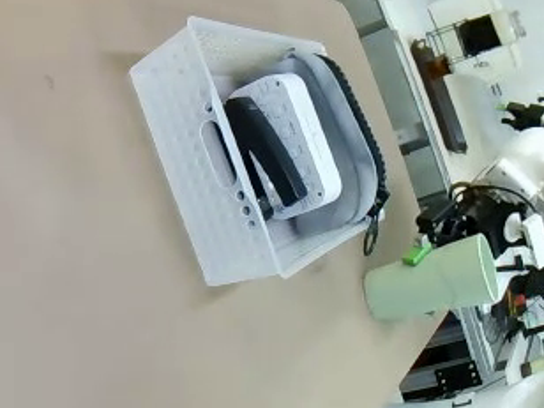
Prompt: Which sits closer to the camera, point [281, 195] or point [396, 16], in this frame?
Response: Point [281, 195], I think.

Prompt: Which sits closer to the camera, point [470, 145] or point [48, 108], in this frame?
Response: Point [48, 108], I think.

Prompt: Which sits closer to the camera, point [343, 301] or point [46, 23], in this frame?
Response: Point [46, 23], I think.

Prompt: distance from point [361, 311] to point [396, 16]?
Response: Roughly 1268 mm in a straight line.

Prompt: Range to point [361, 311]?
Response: I'd estimate 782 mm.

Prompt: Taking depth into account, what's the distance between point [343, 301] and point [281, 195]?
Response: 203 mm or so.

